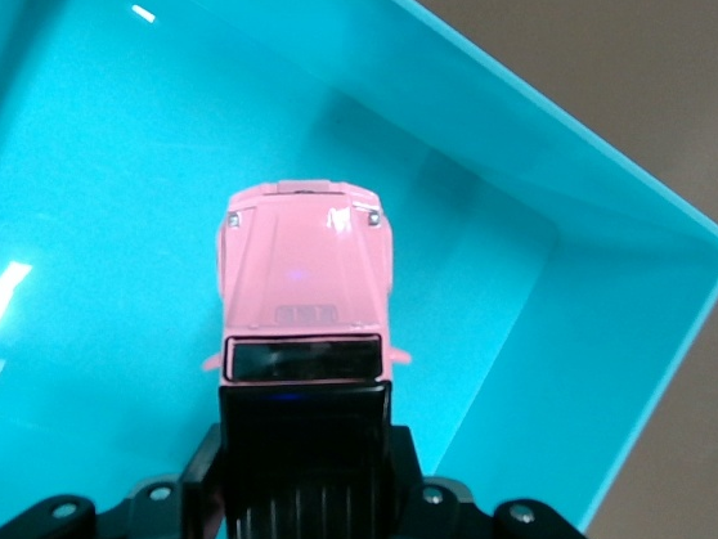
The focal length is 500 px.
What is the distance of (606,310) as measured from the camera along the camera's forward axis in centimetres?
26.8

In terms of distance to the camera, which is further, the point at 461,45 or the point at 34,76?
the point at 34,76

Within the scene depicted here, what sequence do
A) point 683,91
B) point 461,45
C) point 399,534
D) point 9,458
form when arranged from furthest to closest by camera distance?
point 683,91 > point 9,458 > point 461,45 > point 399,534

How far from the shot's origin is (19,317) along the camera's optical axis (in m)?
0.23

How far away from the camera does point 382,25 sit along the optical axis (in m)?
0.18

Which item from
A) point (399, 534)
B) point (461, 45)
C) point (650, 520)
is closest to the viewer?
point (399, 534)

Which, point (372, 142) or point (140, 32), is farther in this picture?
point (372, 142)

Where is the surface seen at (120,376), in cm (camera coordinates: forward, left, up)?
(25.0, 12.2, -5.5)

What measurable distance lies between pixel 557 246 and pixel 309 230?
224 mm

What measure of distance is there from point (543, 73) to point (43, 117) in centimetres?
26.2

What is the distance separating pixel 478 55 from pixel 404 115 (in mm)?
81

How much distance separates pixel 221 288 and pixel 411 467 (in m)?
0.08

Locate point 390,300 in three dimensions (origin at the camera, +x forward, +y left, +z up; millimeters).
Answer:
(291, -18, -18)

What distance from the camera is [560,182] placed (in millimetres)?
246

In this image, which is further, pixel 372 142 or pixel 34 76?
pixel 372 142

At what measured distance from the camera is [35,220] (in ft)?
0.74

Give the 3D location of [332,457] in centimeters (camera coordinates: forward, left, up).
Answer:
(12.5, 0.7, -4.7)

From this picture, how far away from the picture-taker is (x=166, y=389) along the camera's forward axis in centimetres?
25.9

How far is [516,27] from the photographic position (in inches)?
10.92

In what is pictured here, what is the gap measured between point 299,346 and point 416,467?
0.146 feet

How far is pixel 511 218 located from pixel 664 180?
117mm

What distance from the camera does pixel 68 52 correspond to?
0.706 feet

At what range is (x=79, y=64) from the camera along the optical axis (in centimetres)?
21.8
